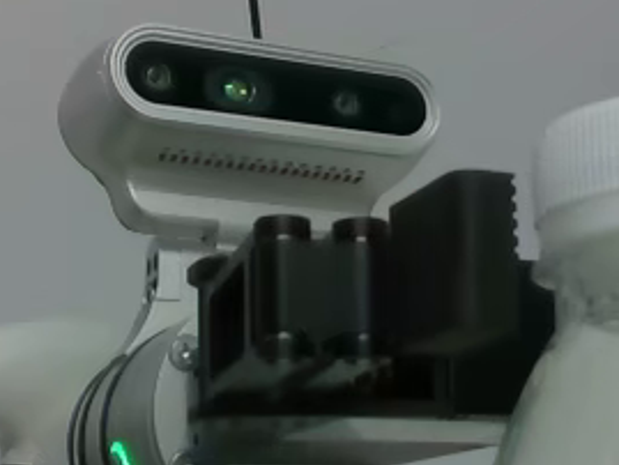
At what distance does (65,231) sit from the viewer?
2.356 ft

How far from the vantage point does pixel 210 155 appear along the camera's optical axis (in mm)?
314

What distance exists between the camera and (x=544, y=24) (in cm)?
72.0

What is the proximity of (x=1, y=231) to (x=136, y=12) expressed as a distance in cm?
13.0

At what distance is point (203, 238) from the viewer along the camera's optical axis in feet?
1.10

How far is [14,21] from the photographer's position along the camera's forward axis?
2.297ft

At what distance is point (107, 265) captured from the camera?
2.375 ft

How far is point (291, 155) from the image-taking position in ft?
1.05

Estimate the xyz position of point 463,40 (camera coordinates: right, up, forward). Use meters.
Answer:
(0.079, 0.098, 0.721)

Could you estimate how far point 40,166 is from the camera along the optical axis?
71.2 cm

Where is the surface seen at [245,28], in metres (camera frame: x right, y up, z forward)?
(-0.033, 0.103, 0.718)

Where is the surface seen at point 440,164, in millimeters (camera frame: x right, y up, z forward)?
(69, 36, 733)

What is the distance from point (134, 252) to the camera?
0.72 meters
